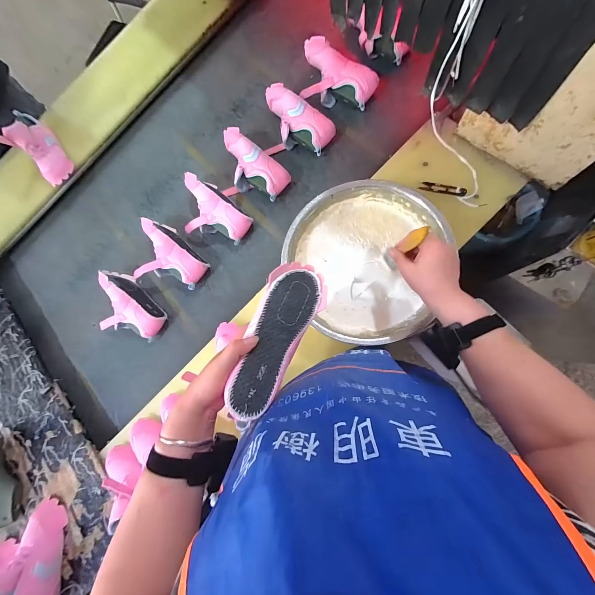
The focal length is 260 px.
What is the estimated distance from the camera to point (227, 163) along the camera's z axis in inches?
31.64

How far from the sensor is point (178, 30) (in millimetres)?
874

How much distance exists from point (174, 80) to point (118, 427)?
44.06 inches

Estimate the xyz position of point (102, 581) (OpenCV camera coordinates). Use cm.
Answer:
(-19.8, 28.7, 26.5)

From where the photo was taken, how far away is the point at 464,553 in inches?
5.37

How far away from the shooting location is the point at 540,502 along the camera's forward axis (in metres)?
0.162

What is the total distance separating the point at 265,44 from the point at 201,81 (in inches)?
9.42

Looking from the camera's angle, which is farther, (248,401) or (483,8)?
(483,8)

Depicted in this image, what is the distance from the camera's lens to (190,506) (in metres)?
0.310

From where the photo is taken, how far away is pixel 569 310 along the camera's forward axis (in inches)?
38.94

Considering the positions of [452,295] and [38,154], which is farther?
[38,154]

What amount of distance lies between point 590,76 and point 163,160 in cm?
98.8

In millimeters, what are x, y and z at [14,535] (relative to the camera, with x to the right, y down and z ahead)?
(-726, 610, 671)

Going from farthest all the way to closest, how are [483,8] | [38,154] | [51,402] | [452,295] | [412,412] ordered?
[38,154] → [51,402] → [483,8] → [452,295] → [412,412]

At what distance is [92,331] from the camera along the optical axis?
2.676ft

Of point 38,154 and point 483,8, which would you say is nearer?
point 483,8

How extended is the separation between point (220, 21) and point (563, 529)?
133.1cm

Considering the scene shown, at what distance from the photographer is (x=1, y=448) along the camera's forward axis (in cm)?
71.5

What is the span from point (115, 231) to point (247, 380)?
2.580ft

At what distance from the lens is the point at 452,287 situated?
37.4 cm

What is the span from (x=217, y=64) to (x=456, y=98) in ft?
2.544

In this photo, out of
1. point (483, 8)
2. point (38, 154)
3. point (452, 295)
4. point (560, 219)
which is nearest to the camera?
point (452, 295)

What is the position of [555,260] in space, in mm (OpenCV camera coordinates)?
(662, -95, 670)
